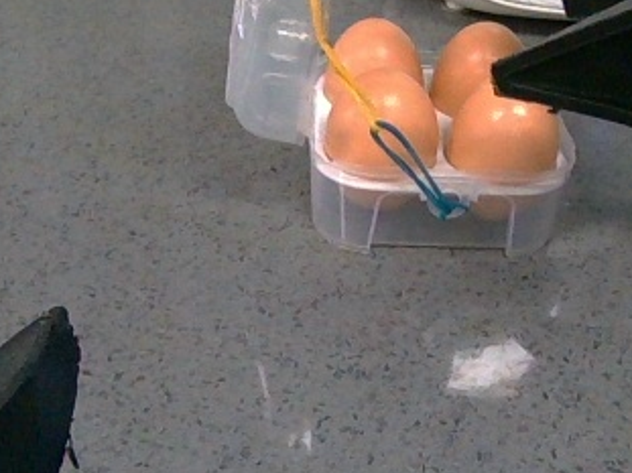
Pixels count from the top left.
The range from the camera to the box @ (437, 214) is 298 millimeters.
Looking through the camera, point (13, 321) is about 275 millimeters away.
A string stretched from the box @ (437, 214) to point (551, 262) would measure 50 millimeters.
Measured from the camera, point (78, 226) is 317 millimeters away.
The estimated depth of point (630, 250) from the camera is 318 millimeters.
The estimated depth of point (1, 287) from the camera is 288 millimeters.
Point (259, 293) sits 290 millimeters from the camera.
The distance between the camera and point (391, 100) comes out to 286 millimeters.
